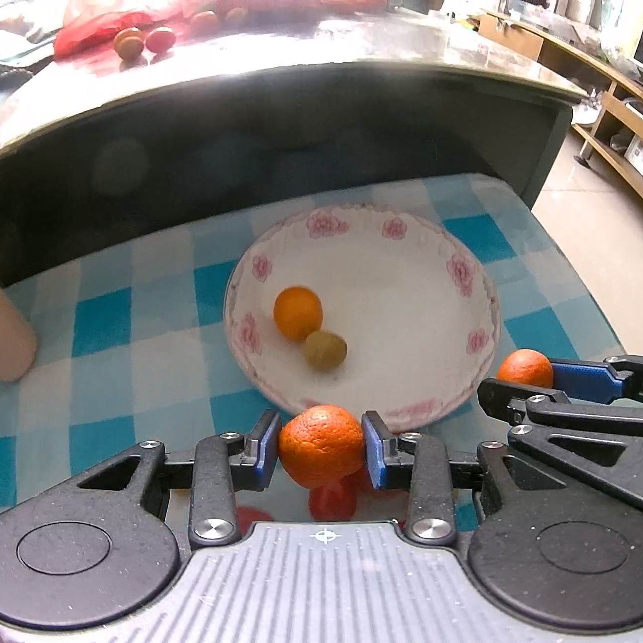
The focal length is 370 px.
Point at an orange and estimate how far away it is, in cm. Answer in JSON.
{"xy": [321, 445], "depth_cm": 12.7}
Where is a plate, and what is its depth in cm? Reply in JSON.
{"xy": [412, 302], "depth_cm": 26.7}
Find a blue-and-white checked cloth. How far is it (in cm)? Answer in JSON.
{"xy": [134, 360], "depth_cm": 24.6}
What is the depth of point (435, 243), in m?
0.27
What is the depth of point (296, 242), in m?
0.28
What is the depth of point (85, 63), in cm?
28.4
